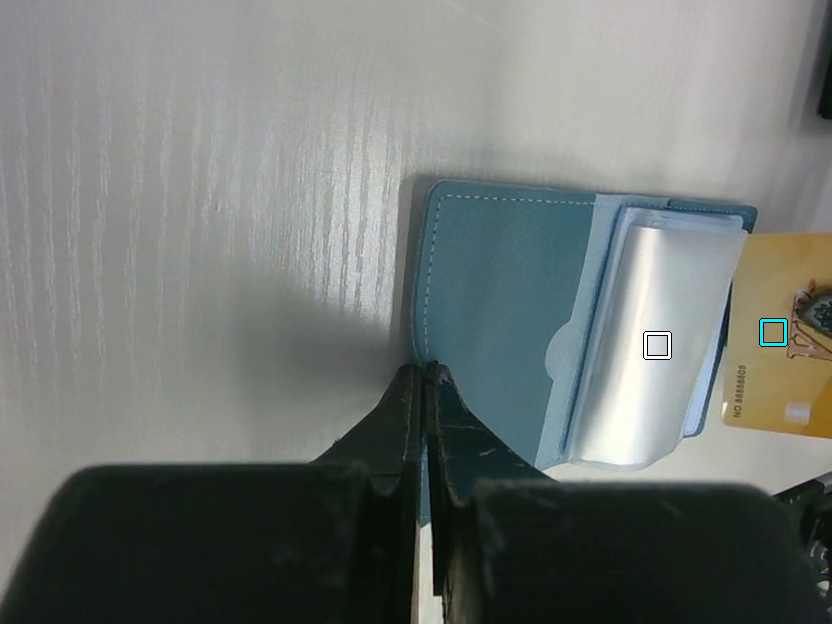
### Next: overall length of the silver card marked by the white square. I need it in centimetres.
About 9.6cm.

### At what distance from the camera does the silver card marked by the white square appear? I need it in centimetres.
About 18.2cm.

